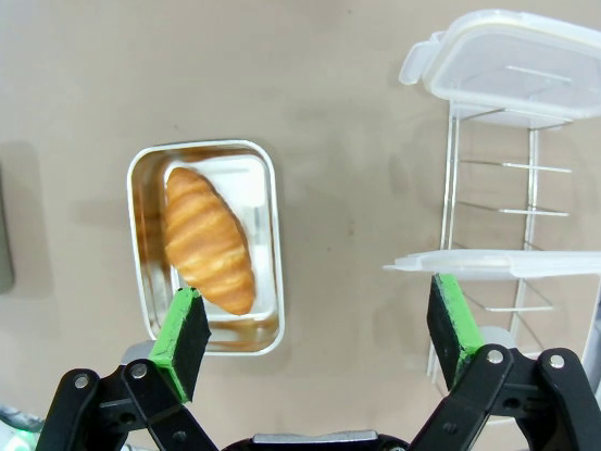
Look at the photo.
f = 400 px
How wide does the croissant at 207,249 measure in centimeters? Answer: ~6.9 centimetres
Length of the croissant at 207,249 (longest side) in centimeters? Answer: ~13.0 centimetres
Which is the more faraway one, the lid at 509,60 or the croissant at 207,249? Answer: the croissant
